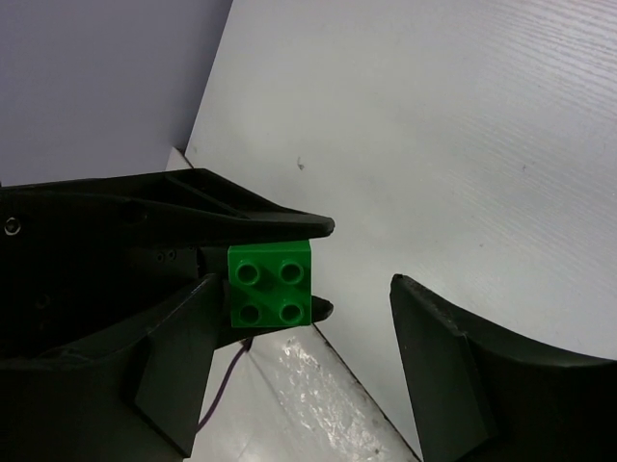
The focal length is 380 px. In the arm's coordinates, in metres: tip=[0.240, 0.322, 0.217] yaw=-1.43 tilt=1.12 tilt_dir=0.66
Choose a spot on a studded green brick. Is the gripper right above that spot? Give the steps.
Studded green brick: at (270, 285)
Spot straight below the gripper: (502, 262)
Offset right in the picture ≈ -0.008 m
Offset up in the picture ≈ -0.001 m
Picture right, in the arm's axes = (cos(yaw), sin(yaw)) = (cos(-1.43), sin(-1.43)) = (0.140, -0.990)
Picture up, in the arm's axes = (-sin(yaw), cos(yaw)) = (0.990, 0.140)
Move = offset right · picture right + offset up · picture up = -0.008 · (0.140, -0.990) + (-0.001) · (0.990, 0.140) = (-0.002, 0.008) m
Target = tip + move = (0.240, 0.322) + (-0.002, 0.008) = (0.238, 0.330) m
Distance to move = √((-0.002)² + 0.008²) = 0.008 m
Lined up (within 0.02 m)? 0.008 < 0.02, so yes
